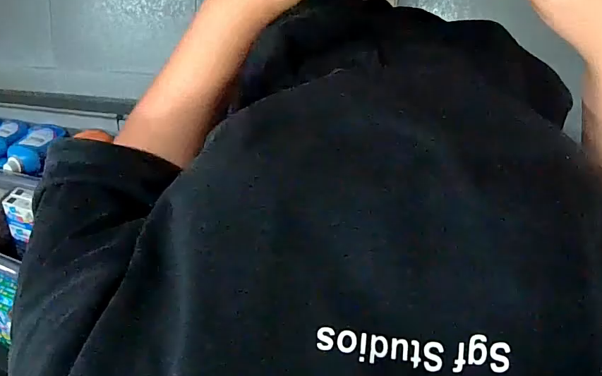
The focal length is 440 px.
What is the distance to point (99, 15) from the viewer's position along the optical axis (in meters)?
1.283

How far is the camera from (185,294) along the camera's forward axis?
17.6 cm

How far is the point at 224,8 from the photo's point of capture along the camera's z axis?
0.896ft

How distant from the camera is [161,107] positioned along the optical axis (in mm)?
298

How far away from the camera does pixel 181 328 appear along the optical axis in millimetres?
170
